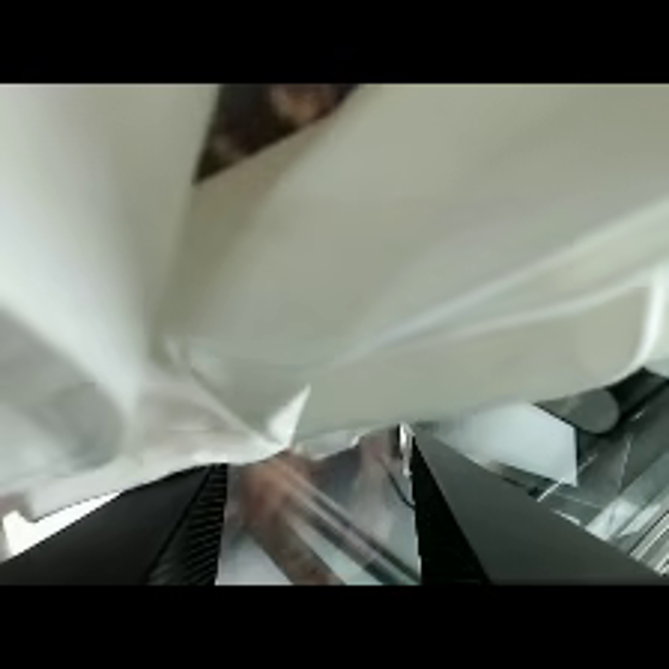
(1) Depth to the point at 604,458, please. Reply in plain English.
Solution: It's roughly 41.9 centimeters from the lens.
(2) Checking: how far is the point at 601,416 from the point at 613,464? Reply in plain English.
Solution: The distance is about 4.7 centimeters.
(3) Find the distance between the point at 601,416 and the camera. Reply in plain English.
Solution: Around 39.9 centimeters.
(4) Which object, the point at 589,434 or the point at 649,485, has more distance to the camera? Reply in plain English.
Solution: It would be the point at 649,485.
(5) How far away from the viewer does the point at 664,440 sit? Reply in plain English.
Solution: 45.3 centimeters.
